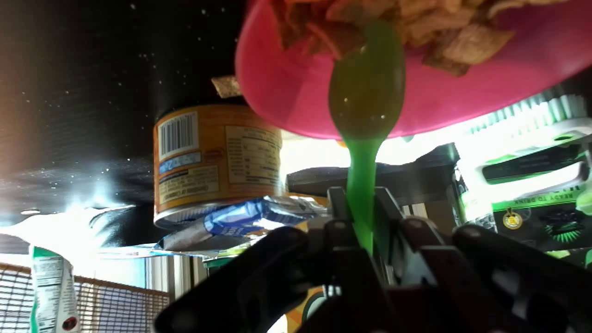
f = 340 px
Q1. Work out which of the spot at pixel x=568, y=146 and the spot at pixel x=6, y=126 is closer to the camera. Answer in a sentence.
A1. That would be the spot at pixel x=6, y=126.

Q2. Which is nearer in depth, the bright green plastic spoon @ x=366, y=134 or the spot at pixel x=52, y=132? Answer in a sentence.
A2. The bright green plastic spoon @ x=366, y=134 is in front.

Q3. How far apart are the spot at pixel x=333, y=154 and the bright green plastic spoon @ x=366, y=134 in real space, point to point? Round it. Answer in a sentence.
A3. That's roughly 17 cm.

